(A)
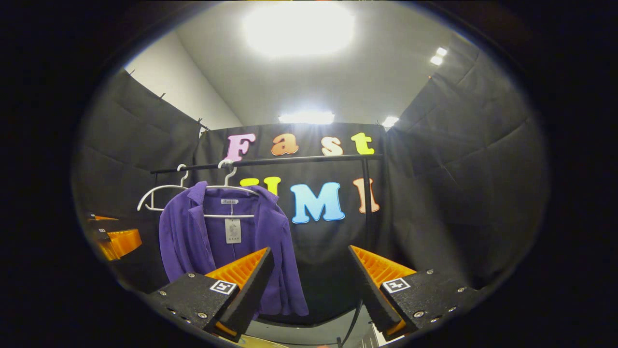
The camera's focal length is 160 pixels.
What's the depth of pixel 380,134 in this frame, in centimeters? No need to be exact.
Approx. 130 centimetres
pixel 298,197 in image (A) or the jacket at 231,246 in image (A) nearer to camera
The jacket at 231,246 in image (A)
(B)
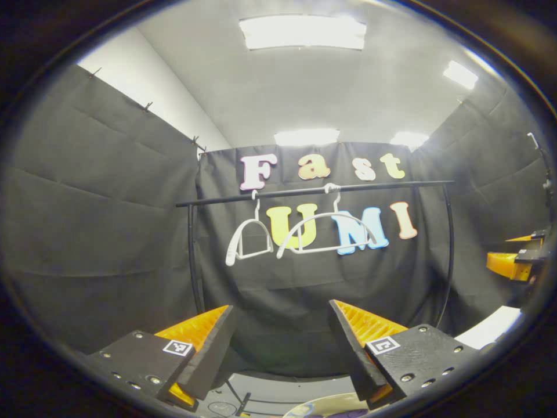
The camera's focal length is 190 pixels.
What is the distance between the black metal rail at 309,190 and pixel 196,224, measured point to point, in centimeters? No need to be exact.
Approx. 94 centimetres
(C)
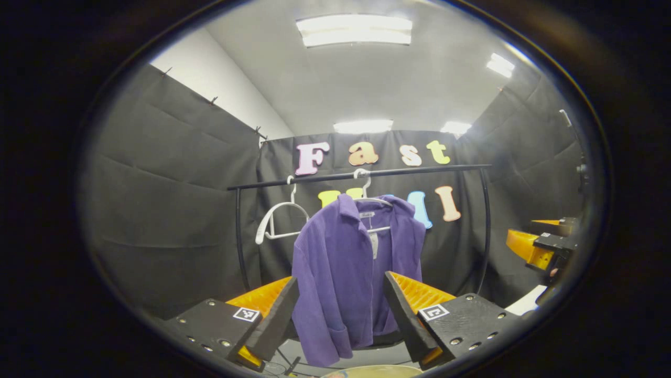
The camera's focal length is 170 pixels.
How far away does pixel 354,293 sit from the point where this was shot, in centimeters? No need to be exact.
Approx. 36 centimetres
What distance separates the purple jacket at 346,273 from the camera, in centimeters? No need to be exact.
Approx. 37 centimetres
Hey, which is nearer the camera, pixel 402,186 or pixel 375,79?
Pixel 402,186
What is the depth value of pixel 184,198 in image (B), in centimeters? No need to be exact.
Approx. 121 centimetres
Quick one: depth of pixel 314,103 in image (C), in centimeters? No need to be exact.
Approx. 252 centimetres
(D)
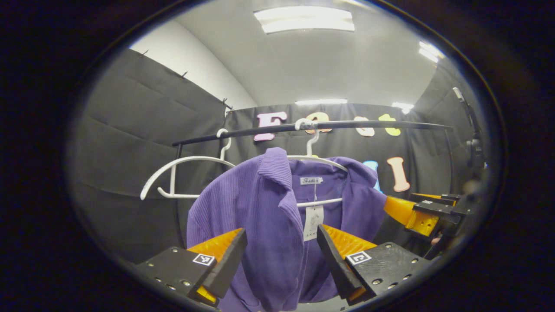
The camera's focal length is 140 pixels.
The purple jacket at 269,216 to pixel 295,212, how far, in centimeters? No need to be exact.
Approx. 6 centimetres
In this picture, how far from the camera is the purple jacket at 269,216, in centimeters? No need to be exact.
Approx. 19 centimetres
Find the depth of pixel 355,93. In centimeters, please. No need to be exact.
Approx. 219 centimetres
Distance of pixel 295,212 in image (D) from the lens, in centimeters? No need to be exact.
Approx. 14 centimetres
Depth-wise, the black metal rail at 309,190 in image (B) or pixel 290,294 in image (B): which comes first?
The black metal rail at 309,190 in image (B)
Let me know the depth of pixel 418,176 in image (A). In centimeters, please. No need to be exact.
Approx. 77 centimetres
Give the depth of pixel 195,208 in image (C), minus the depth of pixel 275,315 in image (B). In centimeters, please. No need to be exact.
-23 centimetres
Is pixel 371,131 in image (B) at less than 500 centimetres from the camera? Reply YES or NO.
YES
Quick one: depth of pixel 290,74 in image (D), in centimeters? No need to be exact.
Approx. 216 centimetres
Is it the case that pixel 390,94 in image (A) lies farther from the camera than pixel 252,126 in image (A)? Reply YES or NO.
YES
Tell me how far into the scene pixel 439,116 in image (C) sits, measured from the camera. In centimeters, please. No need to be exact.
Approx. 230 centimetres
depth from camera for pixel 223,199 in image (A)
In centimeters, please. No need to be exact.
Approx. 41 centimetres
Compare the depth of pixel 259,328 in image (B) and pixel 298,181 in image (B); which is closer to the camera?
Pixel 259,328 in image (B)
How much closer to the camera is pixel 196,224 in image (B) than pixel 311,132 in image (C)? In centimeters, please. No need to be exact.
219 centimetres
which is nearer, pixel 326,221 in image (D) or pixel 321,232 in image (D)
Pixel 321,232 in image (D)
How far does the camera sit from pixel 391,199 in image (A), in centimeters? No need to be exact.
Approx. 98 centimetres
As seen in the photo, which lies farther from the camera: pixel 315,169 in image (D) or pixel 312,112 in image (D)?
Pixel 312,112 in image (D)
